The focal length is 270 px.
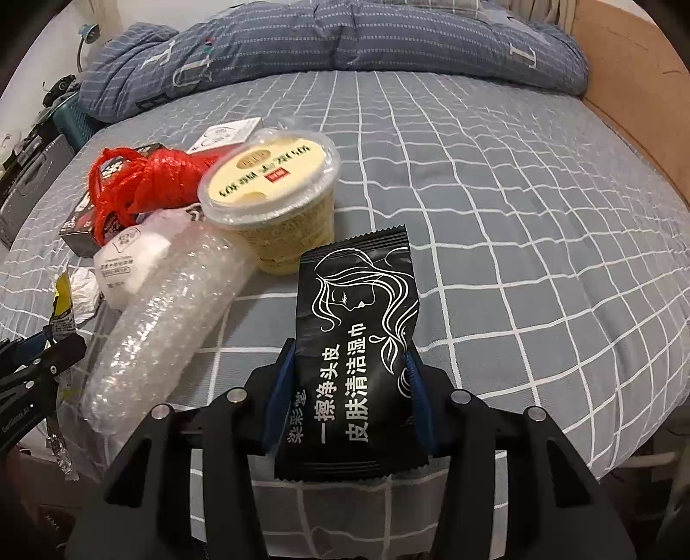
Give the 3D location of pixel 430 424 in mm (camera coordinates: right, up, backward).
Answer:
(23, -41, -66)

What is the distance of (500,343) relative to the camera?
0.468 ft

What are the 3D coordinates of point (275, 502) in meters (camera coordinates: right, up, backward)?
(-0.038, -0.112, -0.095)

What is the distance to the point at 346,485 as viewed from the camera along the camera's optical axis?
0.335ft

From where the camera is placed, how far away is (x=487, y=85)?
0.521 meters

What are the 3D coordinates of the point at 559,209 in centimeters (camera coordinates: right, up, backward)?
(22.1, 7.6, -21.1)

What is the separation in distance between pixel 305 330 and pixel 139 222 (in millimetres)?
217

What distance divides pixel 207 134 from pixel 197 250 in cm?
19.6

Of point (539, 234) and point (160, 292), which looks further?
point (539, 234)

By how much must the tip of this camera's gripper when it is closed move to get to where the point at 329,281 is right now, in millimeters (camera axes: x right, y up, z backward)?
(-12, 36, -2)

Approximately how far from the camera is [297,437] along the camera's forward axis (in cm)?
8.7

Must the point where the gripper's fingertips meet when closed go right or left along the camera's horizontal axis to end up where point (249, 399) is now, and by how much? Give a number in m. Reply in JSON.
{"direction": "left", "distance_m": 0.032}

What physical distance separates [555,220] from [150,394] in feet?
1.131

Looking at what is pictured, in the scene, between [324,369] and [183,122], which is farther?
[183,122]

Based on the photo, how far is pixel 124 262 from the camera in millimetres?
140

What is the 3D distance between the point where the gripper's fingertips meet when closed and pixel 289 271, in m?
0.070

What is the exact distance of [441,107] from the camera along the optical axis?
360 millimetres

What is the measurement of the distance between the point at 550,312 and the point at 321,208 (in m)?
0.172

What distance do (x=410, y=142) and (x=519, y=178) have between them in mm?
132

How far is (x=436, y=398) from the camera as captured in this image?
0.075 metres

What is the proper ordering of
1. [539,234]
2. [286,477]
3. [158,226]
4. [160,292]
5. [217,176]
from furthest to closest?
[539,234] > [158,226] > [217,176] > [160,292] > [286,477]

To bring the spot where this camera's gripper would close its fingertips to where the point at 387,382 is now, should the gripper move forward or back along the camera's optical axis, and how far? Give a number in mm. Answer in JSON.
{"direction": "back", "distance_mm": 35}

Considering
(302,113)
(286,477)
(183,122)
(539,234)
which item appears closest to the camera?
(286,477)

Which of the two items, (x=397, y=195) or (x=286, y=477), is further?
(x=397, y=195)

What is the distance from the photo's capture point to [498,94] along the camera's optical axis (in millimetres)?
469

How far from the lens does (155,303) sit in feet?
0.369

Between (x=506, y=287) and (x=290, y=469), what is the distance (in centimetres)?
17.1
